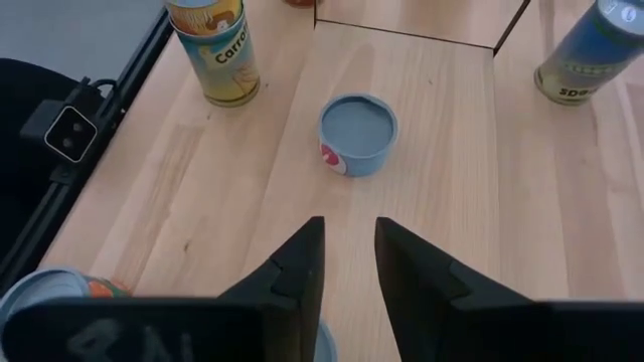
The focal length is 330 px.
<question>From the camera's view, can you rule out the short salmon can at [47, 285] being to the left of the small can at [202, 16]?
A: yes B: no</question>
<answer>B</answer>
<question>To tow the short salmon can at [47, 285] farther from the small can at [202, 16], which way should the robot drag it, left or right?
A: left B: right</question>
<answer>A</answer>
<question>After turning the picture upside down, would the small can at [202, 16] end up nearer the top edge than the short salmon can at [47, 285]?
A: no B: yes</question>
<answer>A</answer>
